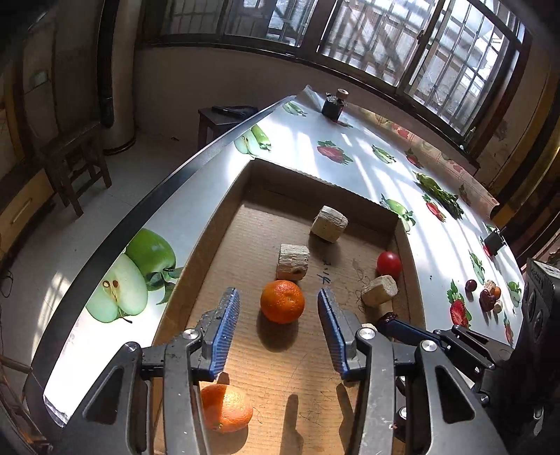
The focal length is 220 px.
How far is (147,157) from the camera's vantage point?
4.387 feet

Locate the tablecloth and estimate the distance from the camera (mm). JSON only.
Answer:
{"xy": [315, 165], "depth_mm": 338}

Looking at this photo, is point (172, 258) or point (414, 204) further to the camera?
point (414, 204)

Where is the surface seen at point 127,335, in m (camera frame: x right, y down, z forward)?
(-0.111, 0.073, 0.117)

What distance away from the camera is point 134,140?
1.39 m

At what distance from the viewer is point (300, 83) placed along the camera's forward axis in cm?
101.5

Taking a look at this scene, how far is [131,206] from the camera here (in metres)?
1.04

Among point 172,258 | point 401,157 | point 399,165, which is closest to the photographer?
point 172,258

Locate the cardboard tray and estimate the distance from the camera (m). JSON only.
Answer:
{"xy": [217, 224], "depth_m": 0.178}

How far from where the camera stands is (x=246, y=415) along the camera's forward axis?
0.08 metres

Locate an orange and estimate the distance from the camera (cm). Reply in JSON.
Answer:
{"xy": [282, 301], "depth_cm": 14.6}

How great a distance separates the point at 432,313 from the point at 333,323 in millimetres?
219

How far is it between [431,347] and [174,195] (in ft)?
0.71

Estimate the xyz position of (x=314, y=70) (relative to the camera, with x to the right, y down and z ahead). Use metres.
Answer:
(0.200, -0.931, 0.935)

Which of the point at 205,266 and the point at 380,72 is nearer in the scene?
the point at 205,266

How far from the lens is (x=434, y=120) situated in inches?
38.57

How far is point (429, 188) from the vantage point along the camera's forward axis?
453 mm

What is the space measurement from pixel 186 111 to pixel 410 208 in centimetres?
157.6

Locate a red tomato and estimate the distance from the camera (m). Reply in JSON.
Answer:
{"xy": [389, 264], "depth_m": 0.207}

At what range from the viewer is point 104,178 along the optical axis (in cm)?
102.4

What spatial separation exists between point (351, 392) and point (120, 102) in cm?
188.2
